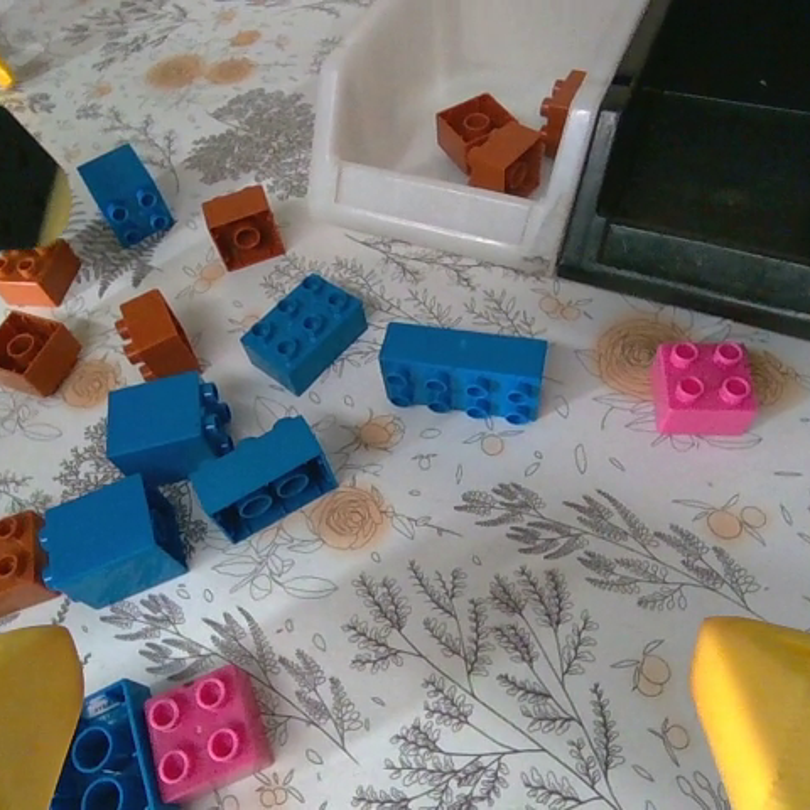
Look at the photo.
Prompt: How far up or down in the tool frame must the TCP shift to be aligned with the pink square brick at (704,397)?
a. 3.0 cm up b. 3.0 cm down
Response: b

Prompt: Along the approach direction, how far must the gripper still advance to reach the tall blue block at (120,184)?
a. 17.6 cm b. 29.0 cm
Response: b

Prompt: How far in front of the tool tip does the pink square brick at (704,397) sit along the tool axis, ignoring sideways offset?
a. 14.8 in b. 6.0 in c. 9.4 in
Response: b

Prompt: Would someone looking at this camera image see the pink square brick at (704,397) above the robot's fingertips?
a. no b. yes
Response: b

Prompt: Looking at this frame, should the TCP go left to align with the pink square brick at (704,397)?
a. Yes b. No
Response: b

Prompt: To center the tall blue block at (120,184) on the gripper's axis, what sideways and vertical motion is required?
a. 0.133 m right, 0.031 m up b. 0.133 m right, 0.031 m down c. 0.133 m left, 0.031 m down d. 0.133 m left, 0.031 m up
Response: d

